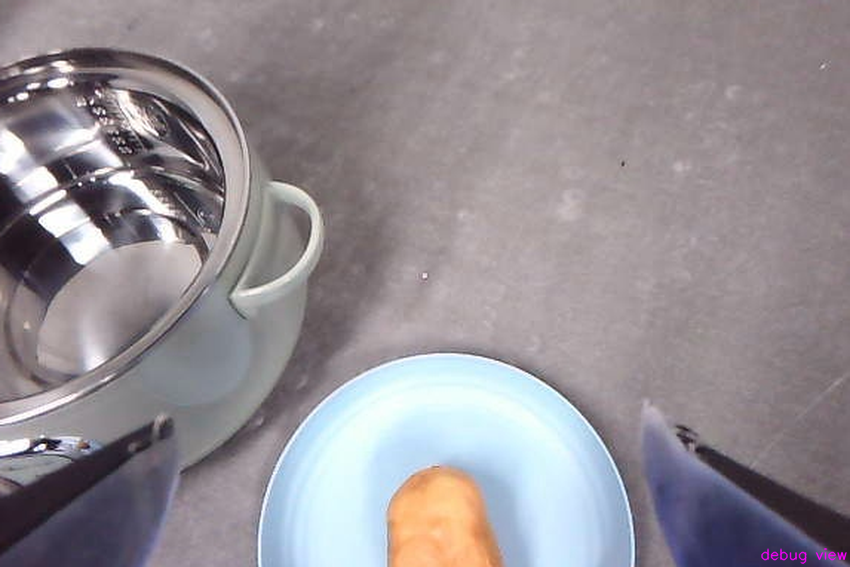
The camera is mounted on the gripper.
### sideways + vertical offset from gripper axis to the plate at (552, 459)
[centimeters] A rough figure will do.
Right 8 cm, down 15 cm.

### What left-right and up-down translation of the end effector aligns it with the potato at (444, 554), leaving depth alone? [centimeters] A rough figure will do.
Right 1 cm, down 16 cm.

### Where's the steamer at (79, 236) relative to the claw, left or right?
Left.

